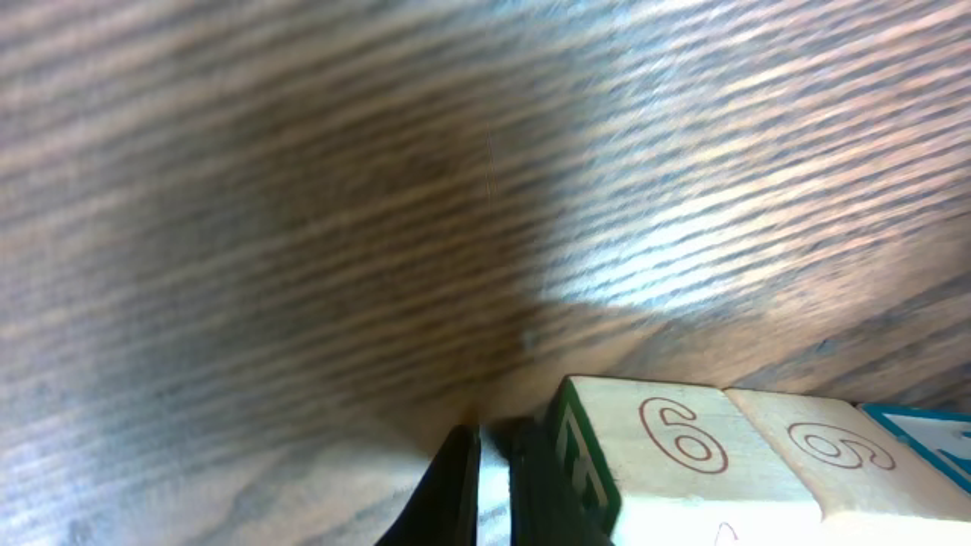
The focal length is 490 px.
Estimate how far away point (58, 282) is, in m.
0.08
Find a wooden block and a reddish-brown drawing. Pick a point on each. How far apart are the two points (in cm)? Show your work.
Wooden block: pixel (683, 480), depth ≈ 7.1 cm
Reddish-brown drawing: pixel (700, 454), depth ≈ 7.6 cm
Gap in the image plane ≈ 0.5 cm
Depth gap = 7.6 − 7.1 = 0.5 cm
Straight-line distance = √(gap in the image plane² + depth gap²) = √(0.5² + 0.5²) = 0.7 cm
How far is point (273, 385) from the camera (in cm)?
8.7
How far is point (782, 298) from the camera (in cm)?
8.8
